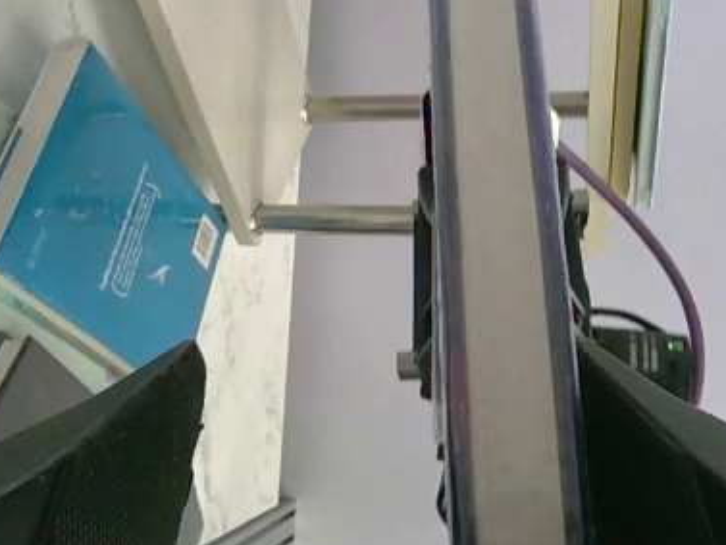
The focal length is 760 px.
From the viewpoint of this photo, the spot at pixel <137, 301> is 51 centimeters away.
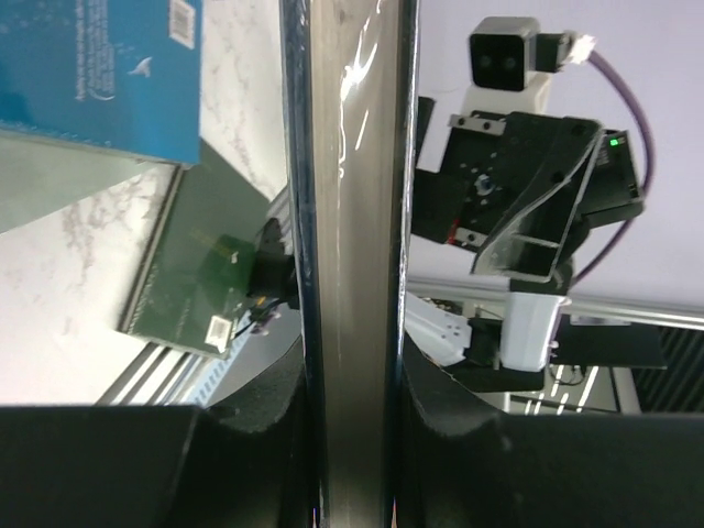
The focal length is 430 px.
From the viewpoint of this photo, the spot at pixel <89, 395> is 37 centimeters away.
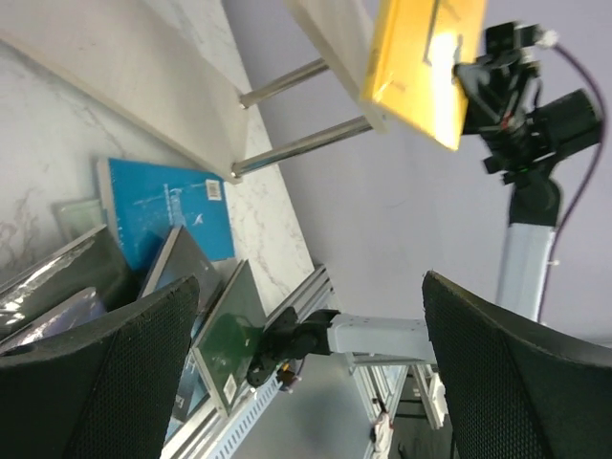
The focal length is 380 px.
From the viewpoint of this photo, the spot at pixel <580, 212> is 73 centimeters away.
